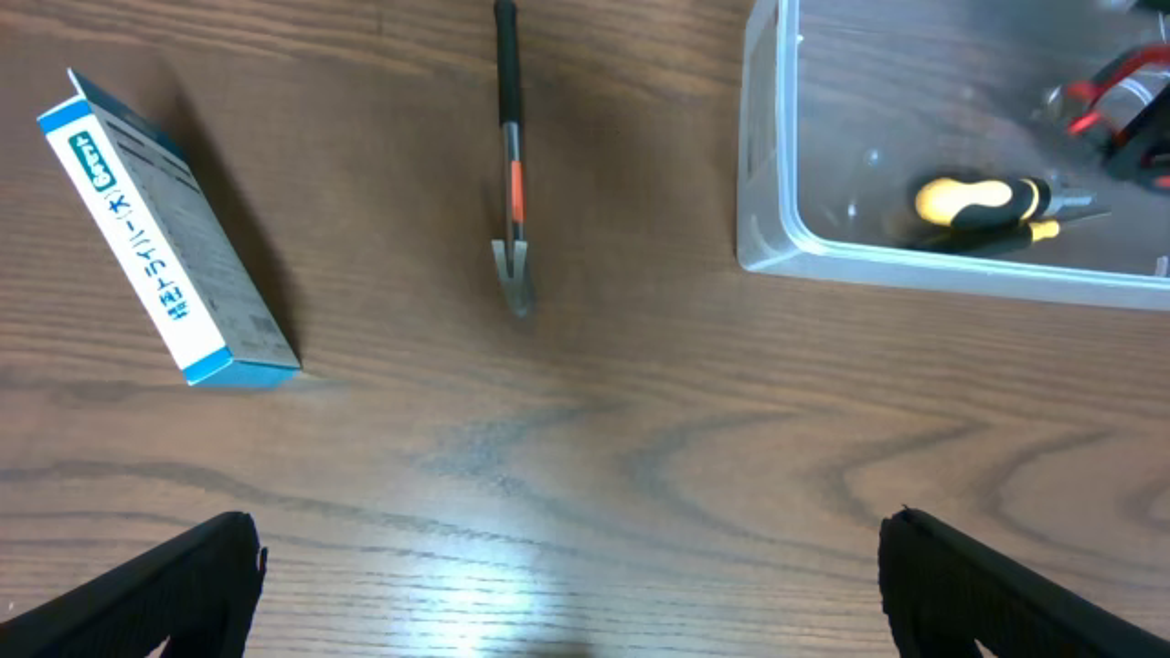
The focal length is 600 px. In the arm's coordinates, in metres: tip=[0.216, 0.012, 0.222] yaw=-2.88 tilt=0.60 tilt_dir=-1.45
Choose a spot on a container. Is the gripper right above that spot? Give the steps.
Container: pixel (765, 183)
Spot straight below the gripper: (543, 450)
Offset right in the picture: about 0.103 m
Offset up in the picture: about 0.132 m
Picture right, in the arm's axes = (cos(yaw), sin(yaw)) = (cos(-2.88), sin(-2.88)) = (-0.966, -0.259)
Picture up, in the arm's axes = (-sin(yaw), cos(yaw)) = (0.259, -0.966)
Move = offset right * picture right + offset up * picture up = 0.103 * (-0.966, -0.259) + 0.132 * (0.259, -0.966) = (-0.065, -0.154) m
New position = tip + move = (0.216, 0.012) + (-0.065, -0.154) = (0.151, -0.142) m
Distance to move = sqrt((-0.065)^2 + (-0.154)^2) = 0.167 m
Lined up (within 0.02 m)? 0.167 >= 0.02, so no
